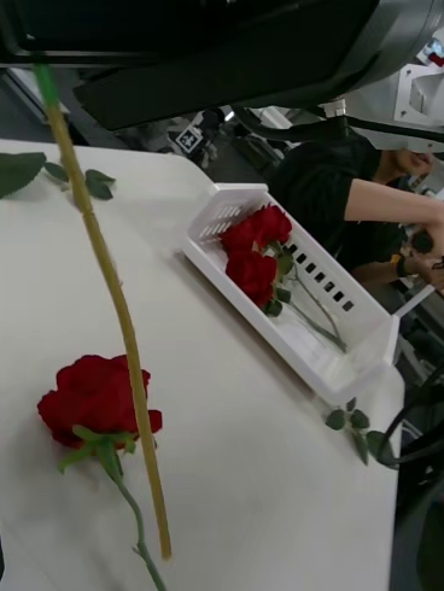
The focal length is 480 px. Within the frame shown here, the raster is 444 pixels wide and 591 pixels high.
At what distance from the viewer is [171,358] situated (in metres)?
0.55

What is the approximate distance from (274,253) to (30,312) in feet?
1.75

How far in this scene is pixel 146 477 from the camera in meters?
0.41

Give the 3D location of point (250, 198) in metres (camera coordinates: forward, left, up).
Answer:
(0.853, -0.051, 0.176)

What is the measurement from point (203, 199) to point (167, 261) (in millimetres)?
111

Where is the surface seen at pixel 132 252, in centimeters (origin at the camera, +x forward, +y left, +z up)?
(65.3, 12.5, 6.0)

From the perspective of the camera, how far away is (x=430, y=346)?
12.378ft

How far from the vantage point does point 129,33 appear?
0.12 m

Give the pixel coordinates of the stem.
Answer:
(106, 270)

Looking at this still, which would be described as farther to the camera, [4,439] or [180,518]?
[180,518]

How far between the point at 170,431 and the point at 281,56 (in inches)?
15.65

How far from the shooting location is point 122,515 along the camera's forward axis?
36.6 centimetres

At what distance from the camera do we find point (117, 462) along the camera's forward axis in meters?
0.38

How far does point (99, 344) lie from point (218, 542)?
0.22 m

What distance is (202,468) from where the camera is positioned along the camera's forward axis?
1.502 ft

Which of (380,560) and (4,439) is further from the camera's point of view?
(380,560)

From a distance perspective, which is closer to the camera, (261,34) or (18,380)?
(261,34)

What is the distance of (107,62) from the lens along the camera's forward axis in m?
0.12
